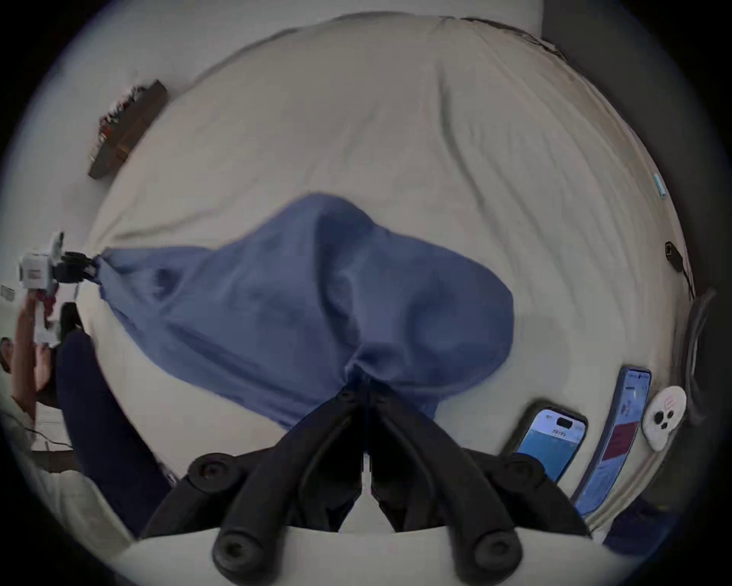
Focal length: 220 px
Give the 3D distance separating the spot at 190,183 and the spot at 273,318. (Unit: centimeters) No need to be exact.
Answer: about 26 centimeters
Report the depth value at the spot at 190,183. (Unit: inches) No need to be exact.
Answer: about 8 inches
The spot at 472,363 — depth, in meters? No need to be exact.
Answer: about 0.12 meters
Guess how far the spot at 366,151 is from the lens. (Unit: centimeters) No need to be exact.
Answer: about 17 centimeters
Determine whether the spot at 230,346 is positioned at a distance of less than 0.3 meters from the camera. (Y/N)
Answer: Y
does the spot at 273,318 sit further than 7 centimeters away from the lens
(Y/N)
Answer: Y
